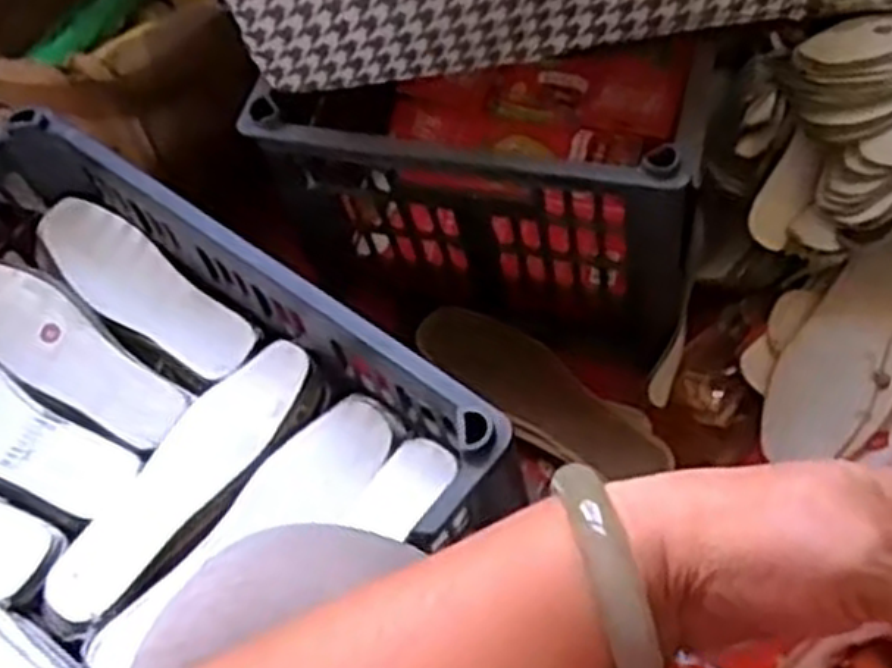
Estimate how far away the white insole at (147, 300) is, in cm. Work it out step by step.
Edge pixels: (47, 210), (235, 370)
Real size ≈ 18.9 cm
Apparent size = √((235 - 47)² + (370 - 210)²) = 247 px
Focal length ≈ 1040 px
Depth = focal length · real size / apparent size = 1040 · 18.9 / 247 = 79.6 cm
